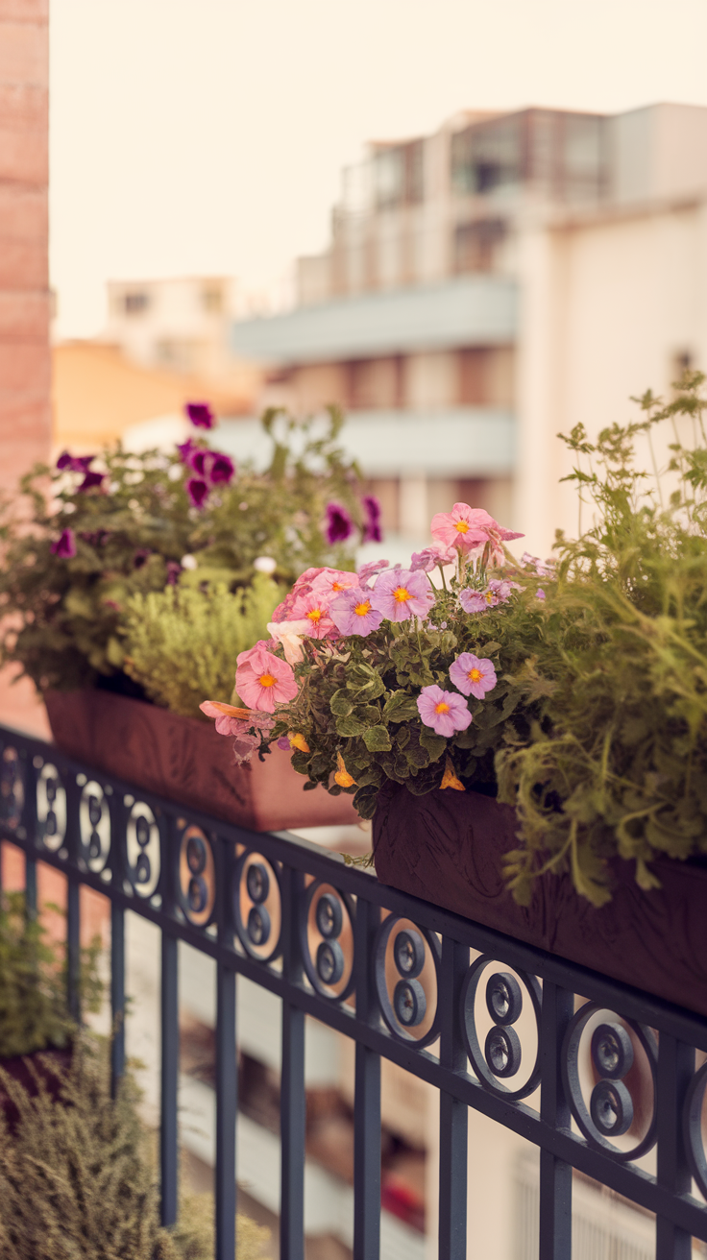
Query: From the image, estimate how long the decorative circular ironwork seen at (609, 1081) really is.
Result: 0.14 meters
Query: The pink flower cluster seen at (472, 532) — real length?
Result: 0.09 meters
Query: the depth at the railing post seen at (168, 1040)?
Result: 2.25 meters
Query: Ranking the brown plastic planter seen at (188, 762) and the pink flower cluster seen at (472, 532) by distance from the camera, which comes out farther?
Result: the brown plastic planter
Query: Estimate the distance that separates the pink flower cluster seen at (472, 532) and the railing post seen at (168, 1040).
Result: 0.89 meters
